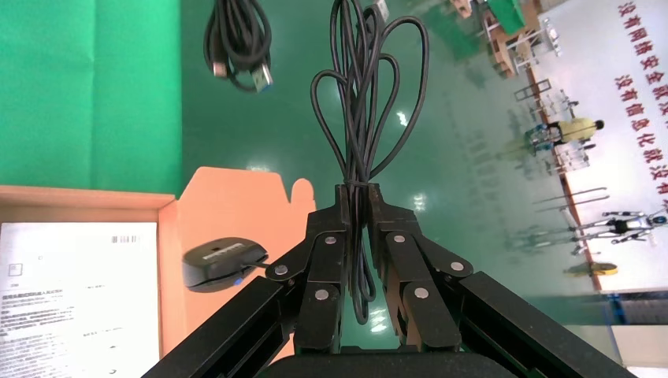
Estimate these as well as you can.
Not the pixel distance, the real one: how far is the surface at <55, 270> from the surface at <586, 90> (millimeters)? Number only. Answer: 4705
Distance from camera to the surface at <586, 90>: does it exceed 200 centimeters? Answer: Yep.
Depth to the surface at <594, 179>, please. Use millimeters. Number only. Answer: 3871
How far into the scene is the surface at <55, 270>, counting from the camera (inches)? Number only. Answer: 14.3
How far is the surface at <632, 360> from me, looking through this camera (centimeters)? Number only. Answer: 374.4
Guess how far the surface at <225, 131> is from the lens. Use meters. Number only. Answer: 0.582
